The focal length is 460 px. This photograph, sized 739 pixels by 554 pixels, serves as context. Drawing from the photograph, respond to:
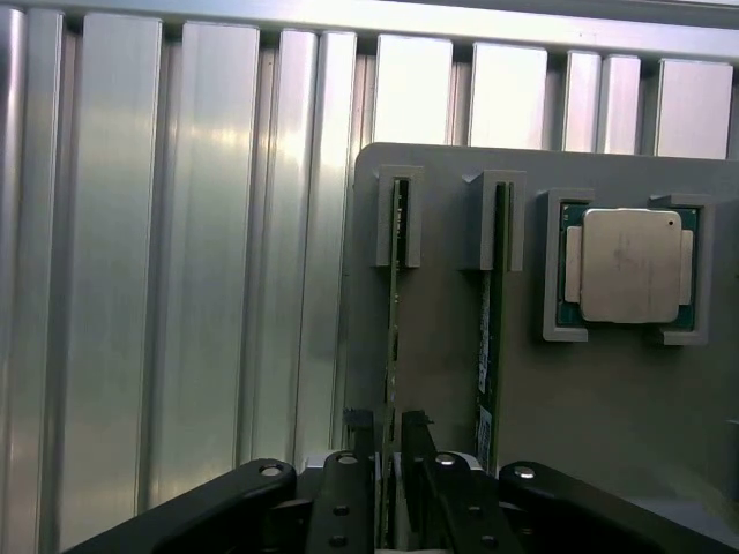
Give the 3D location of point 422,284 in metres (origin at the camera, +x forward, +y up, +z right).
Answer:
(0.181, -0.001, 0.021)

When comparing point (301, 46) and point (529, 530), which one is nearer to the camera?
point (529, 530)

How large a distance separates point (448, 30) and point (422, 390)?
0.486 feet

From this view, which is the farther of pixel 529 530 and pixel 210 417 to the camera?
pixel 210 417

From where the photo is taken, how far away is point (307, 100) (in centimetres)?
18.6

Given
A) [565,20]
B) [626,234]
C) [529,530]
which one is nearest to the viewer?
[529,530]

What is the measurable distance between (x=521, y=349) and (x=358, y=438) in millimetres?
90

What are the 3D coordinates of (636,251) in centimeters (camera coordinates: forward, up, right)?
(16.9, 1.2, 10.0)

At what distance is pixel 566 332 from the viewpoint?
0.172m

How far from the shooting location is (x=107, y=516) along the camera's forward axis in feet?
0.609

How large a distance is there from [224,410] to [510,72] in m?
0.184

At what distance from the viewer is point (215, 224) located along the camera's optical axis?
0.608 ft

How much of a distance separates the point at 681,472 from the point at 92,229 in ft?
0.858

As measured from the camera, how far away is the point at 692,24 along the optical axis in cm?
19.1

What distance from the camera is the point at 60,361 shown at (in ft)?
0.605

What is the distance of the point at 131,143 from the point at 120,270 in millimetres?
52

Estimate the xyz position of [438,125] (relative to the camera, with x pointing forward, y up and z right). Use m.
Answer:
(0.187, 0.065, 0.029)

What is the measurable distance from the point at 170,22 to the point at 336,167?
90 mm

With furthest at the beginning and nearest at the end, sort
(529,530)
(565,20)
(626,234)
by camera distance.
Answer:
(565,20) > (626,234) > (529,530)

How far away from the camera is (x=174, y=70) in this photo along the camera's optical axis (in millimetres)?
186

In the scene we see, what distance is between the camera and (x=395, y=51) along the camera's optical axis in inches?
7.32

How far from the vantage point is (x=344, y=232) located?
0.611 ft

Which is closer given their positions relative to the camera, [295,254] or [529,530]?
[529,530]
